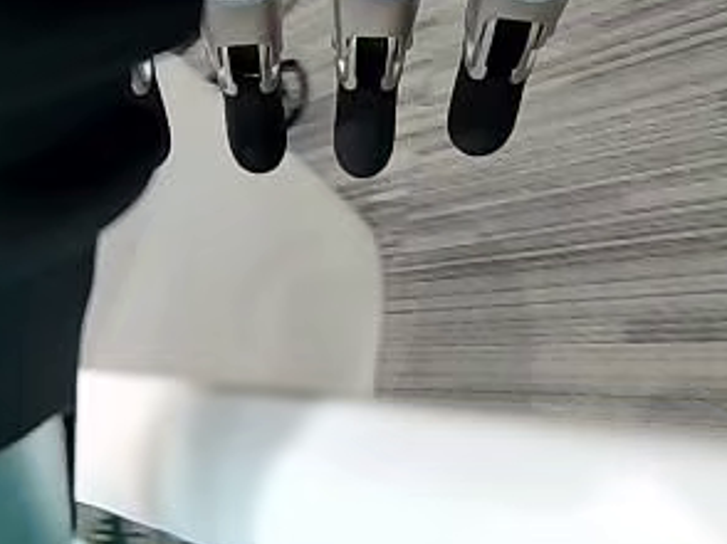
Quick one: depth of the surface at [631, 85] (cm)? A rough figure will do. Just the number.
70
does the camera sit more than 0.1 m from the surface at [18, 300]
Nope.
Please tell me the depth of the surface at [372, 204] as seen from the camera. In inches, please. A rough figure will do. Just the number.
33
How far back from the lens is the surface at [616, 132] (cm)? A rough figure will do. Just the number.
69
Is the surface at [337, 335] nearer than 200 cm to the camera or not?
Yep.
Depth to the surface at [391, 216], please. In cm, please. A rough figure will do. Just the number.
82
